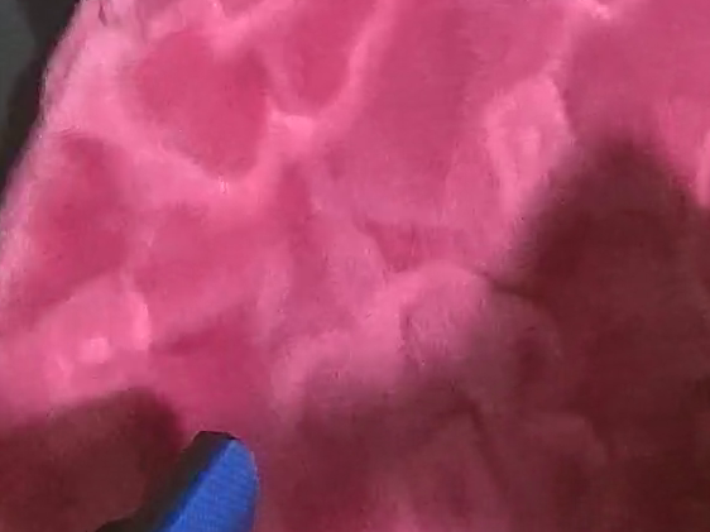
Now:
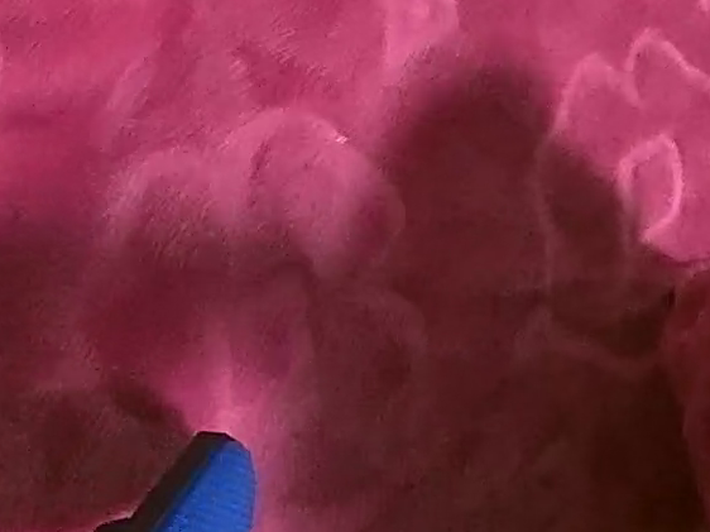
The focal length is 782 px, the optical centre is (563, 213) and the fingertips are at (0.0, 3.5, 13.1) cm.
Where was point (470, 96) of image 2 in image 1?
[601, 205]
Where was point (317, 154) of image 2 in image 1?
[460, 304]
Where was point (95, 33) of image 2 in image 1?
[223, 255]
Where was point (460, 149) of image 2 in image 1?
[603, 259]
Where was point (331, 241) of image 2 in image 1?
[491, 380]
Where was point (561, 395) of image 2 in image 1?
out of view
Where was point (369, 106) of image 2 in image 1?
[502, 245]
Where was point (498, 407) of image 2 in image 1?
[691, 496]
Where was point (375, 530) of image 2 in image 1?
out of view
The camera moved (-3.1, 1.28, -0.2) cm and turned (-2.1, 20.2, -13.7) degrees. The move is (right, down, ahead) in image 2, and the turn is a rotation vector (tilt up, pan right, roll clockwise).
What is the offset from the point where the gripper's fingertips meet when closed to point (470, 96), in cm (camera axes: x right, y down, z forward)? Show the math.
Same point in image 1: (601, 205)
Lens distortion: small
With the camera's turn undone = (601, 205) rotated by (2.1, -20.2, 13.7) degrees = (325, 151)
Parallax in x = 325 - 470 = -145 px
Pixels from centre = 325 - 563 = -238 px
Depth = (focal length * move right - pixels from centre * move ahead) / parallax = (782 * (-3.1) - (-238) * (-0.2)) / (-145) = (-2424.2 - 47.6) / (-145) = -2471.8 / (-145) = 17.0 cm
Right of the camera = (x - centre x) * depth / focal length = (470 - 563) * 17.0 / 782 = -2.0 cm
Down from the camera = (y - centre y) * depth / focal length = (96 - 213) * 17.0 / 782 = -2.5 cm
Offset = (right, down, depth) - fingertips = (-2.0, -2.5, 17.0) - (0.0, 3.5, 13.1) = (-2.0, -6.0, 3.9) cm
Between the fingers? no
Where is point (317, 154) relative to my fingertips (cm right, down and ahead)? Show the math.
Same point in image 1: (460, 304)
Lens distortion: small
With the camera's turn undone = (460, 304) rotated by (2.1, -20.2, 13.7) degrees = (137, 218)
Parallax in x = 137 - 317 = -180 px
Pixels from centre = 137 - 563 = -426 px
Depth = (focal length * move right - pixels from centre * move ahead) / parallax = (782 * (-3.1) - (-426) * (-0.2)) / (-180) = (-2424.2 - 85.2) / (-180) = -2509.4 / (-180) = 13.9 cm
Right of the camera = (x - centre x) * depth / focal length = (317 - 563) * 13.9 / 782 = -4.4 cm
Down from the camera = (y - centre y) * depth / focal length = (154 - 213) * 13.9 / 782 = -1.0 cm
Offset = (right, down, depth) - fingertips = (-4.4, -1.0, 13.9) - (0.0, 3.5, 13.1) = (-4.4, -4.5, 0.8) cm
Between the fingers? no
